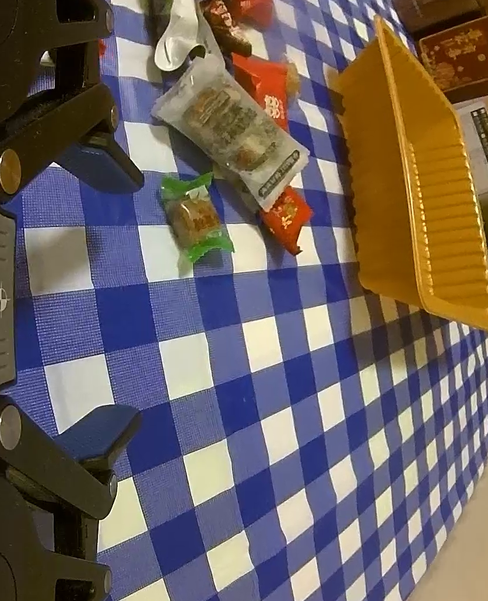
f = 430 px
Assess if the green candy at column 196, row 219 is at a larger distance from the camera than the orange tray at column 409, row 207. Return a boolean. false
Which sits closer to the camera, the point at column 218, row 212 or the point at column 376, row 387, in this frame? the point at column 218, row 212
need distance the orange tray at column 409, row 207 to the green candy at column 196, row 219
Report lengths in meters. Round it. 0.16 metres
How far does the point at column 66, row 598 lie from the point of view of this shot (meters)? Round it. 0.07 metres
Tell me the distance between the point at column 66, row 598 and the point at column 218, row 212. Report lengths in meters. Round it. 0.20 metres
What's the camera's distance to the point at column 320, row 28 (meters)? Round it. 0.38 metres
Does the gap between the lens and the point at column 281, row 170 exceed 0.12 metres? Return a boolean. true
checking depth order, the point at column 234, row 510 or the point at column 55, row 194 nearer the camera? the point at column 55, row 194
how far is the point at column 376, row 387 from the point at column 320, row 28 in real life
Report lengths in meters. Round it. 0.35 metres
